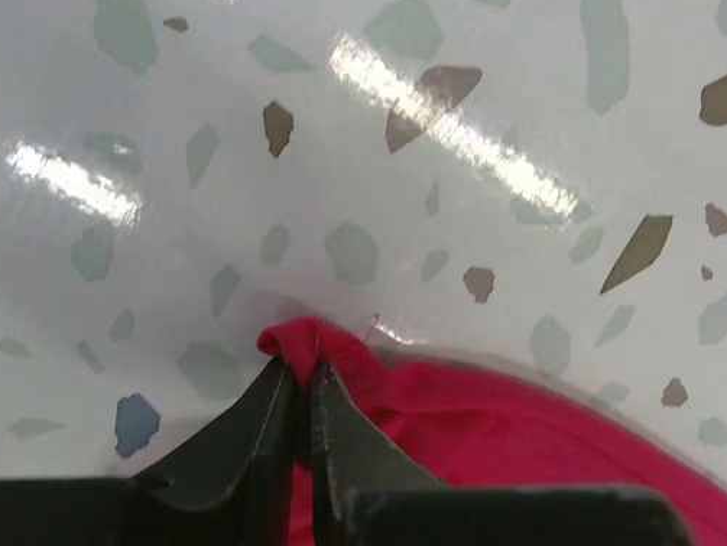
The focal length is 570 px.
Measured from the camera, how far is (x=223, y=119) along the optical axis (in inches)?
5.09

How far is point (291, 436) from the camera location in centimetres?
9.1

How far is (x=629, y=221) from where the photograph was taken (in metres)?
0.155

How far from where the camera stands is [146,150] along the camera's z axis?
129 millimetres

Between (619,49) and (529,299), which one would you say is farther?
(529,299)

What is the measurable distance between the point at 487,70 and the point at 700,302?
95mm

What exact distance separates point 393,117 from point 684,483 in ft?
0.509

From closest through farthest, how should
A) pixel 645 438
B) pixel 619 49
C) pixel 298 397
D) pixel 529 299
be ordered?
1. pixel 298 397
2. pixel 619 49
3. pixel 529 299
4. pixel 645 438

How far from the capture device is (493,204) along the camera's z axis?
0.483 feet

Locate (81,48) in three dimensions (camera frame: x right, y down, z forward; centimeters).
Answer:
(-6.2, -4.9, 11.9)

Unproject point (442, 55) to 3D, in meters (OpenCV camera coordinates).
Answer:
(0.018, -0.051, 0.132)

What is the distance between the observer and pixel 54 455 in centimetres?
15.4

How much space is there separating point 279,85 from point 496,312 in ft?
0.275

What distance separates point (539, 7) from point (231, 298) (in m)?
0.102

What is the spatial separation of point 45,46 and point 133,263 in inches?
2.06

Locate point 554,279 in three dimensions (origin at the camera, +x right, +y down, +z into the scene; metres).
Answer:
(0.052, 0.002, 0.158)

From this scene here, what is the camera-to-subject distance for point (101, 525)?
31 millimetres

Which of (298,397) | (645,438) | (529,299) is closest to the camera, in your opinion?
(298,397)

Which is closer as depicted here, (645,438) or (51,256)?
(51,256)

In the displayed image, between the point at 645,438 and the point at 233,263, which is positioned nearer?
the point at 233,263

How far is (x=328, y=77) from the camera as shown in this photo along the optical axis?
0.426ft

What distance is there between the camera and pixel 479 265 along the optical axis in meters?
0.153
